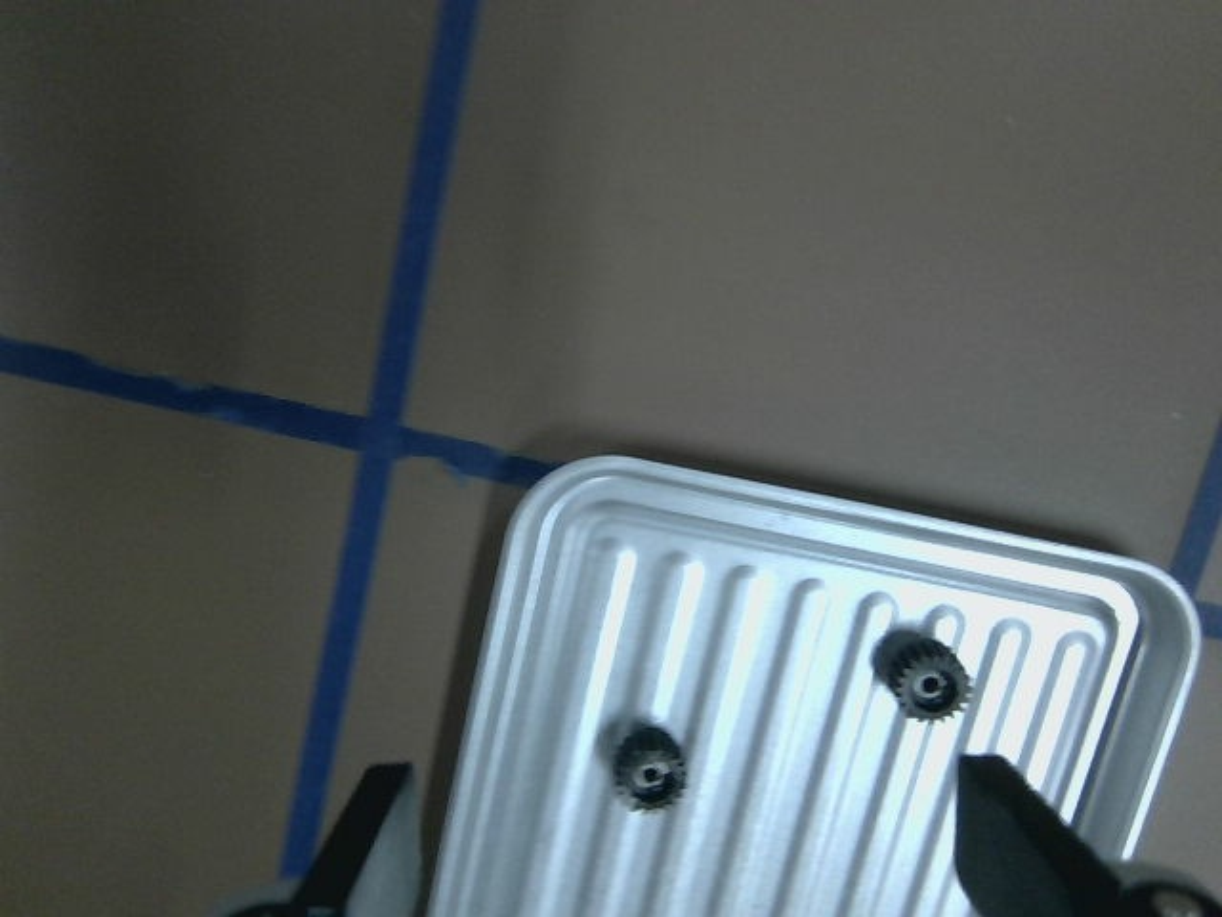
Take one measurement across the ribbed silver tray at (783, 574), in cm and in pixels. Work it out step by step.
Physical size ≈ 20.1 cm
Opposite edges: (477, 676), (1147, 811)
Apparent size = √((1147 − 477)² + (811 − 676)²) = 683 px
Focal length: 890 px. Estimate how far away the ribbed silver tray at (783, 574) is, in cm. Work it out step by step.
Distance from the camera = focal length × physical size / apparent size = 890 × 20.1 / 683 = 26.2 cm
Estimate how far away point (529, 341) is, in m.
0.24
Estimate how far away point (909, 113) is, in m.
0.23
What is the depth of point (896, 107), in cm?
23.5
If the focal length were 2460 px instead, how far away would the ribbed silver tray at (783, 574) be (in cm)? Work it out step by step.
Distance from the camera = focal length × physical size / apparent size = 2460 × 20.1 / 683 = 72.4 cm
